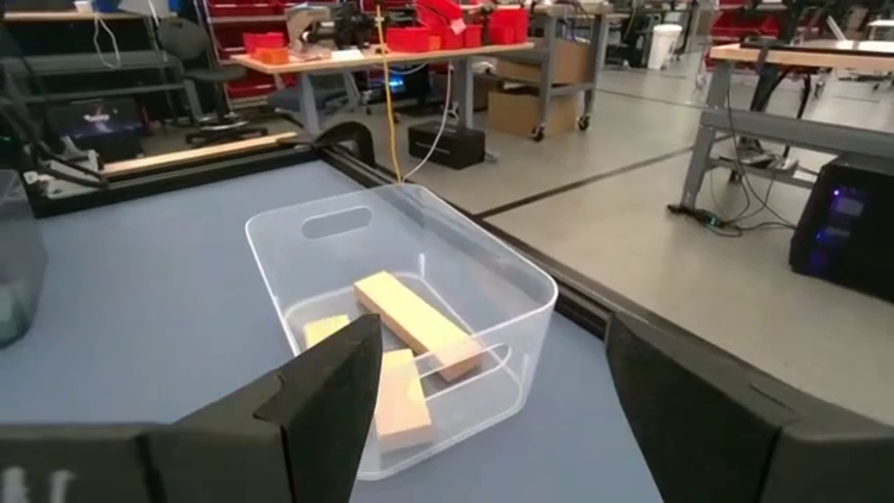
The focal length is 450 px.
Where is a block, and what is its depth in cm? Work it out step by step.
Pixel: (414, 320)
Edges: (403, 340), (432, 306)
Span in the image = sqrt((432 - 403)^2 + (340 - 306)^2) = 45 px
True span: about 3.2 cm
Depth = focal length * true span / span in the image = 450 * 3.2 / 45 = 32.0 cm
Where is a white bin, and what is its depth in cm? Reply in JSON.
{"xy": [333, 239], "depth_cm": 36.0}
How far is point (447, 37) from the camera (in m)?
2.597
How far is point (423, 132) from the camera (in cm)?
318.8
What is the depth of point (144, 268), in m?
0.416
